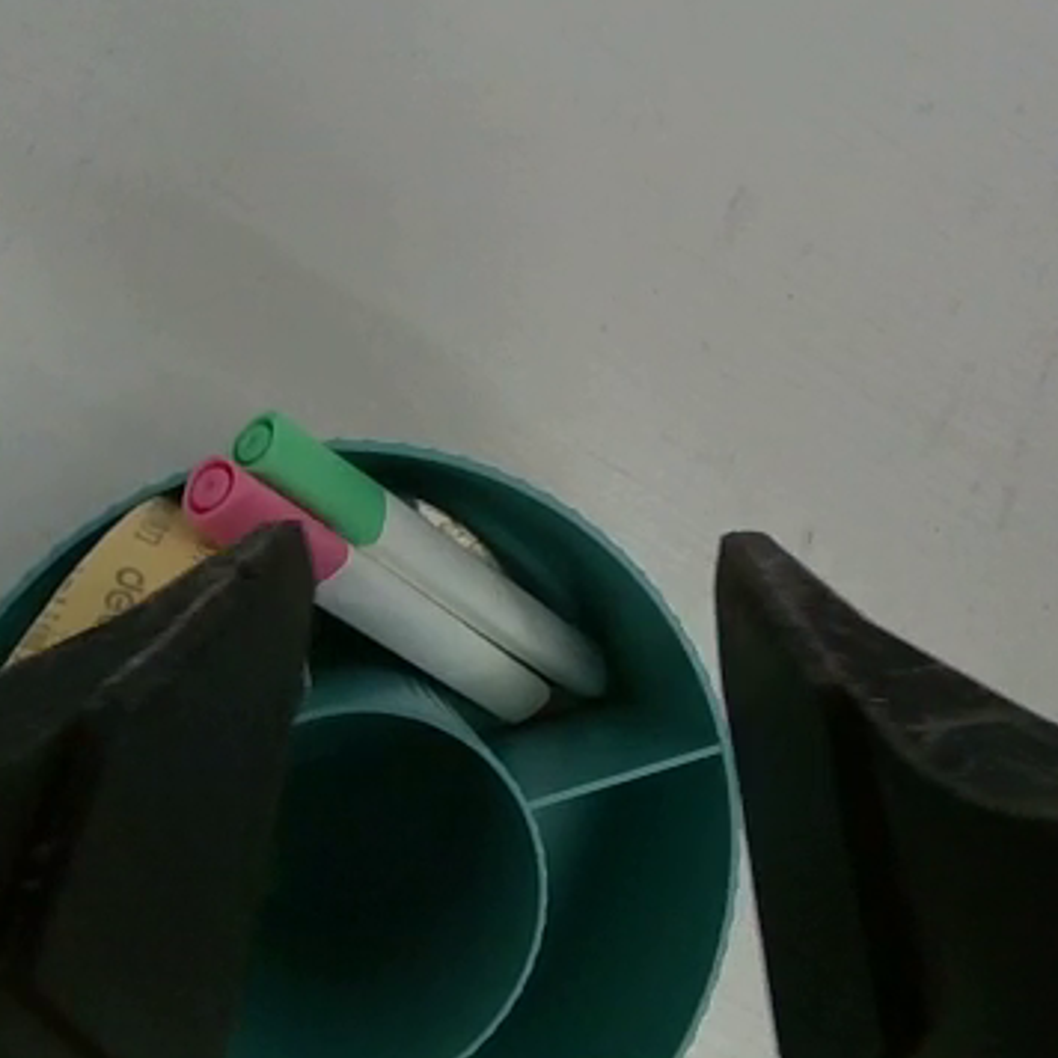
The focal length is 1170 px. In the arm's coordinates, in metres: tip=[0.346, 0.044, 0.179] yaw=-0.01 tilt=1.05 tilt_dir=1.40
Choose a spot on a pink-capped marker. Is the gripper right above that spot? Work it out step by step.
Pink-capped marker: pixel (352, 575)
Where the gripper would land: (426, 564)
Offset right in the image ≈ -0.014 m
Offset up in the image ≈ -0.002 m
Image right, in the arm's axes = (cos(yaw), sin(yaw)) = (cos(-0.01), sin(-0.01)) = (1.000, -0.010)
Image up, in the arm's axes = (-sin(yaw), cos(yaw)) = (0.010, 1.000)
Move = offset right * image right + offset up * image up = -0.014 * (1.000, -0.010) + (-0.002) * (0.010, 1.000) = (-0.014, -0.002) m
New position = tip + move = (0.346, 0.044) + (-0.014, -0.002) = (0.332, 0.042) m
Distance to move = sqrt((-0.014)^2 + (-0.002)^2) = 0.014 m
Lined up (within 0.02 m)? 0.014 < 0.02, so yes
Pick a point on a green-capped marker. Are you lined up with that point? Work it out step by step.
Green-capped marker: pixel (402, 542)
Where the gripper would land: (426, 564)
Offset right in the image ≈ -0.005 m
Offset up in the image ≈ 0.004 m
Image right, in the arm's axes = (cos(yaw), sin(yaw)) = (cos(-0.01), sin(-0.01)) = (1.000, -0.010)
Image up, in the arm's axes = (-sin(yaw), cos(yaw)) = (0.010, 1.000)
Move = offset right * image right + offset up * image up = -0.005 * (1.000, -0.010) + 0.004 * (0.010, 1.000) = (-0.005, 0.004) m
New position = tip + move = (0.346, 0.044) + (-0.005, 0.004) = (0.341, 0.048) m
Distance to move = sqrt((-0.005)^2 + 0.004^2) = 0.006 m
Lined up (within 0.02 m)? 0.006 < 0.02, so yes
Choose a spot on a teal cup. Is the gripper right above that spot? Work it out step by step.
Teal cup: pixel (634, 893)
Where the gripper would land: (426, 564)
Offset right in the image ≈ 0.055 m
Offset up in the image ≈ -0.071 m
Image right, in the arm's axes = (cos(yaw), sin(yaw)) = (cos(-0.01), sin(-0.01)) = (1.000, -0.010)
Image up, in the arm's axes = (-sin(yaw), cos(yaw)) = (0.010, 1.000)
Move = offset right * image right + offset up * image up = 0.055 * (1.000, -0.010) + (-0.071) * (0.010, 1.000) = (0.054, -0.072) m
New position = tip + move = (0.346, 0.044) + (0.054, -0.072) = (0.400, -0.028) m
Distance to move = sqrt(0.054^2 + (-0.072)^2) = 0.090 m
Lined up (within 0.02 m)? 0.090 >= 0.02, so no
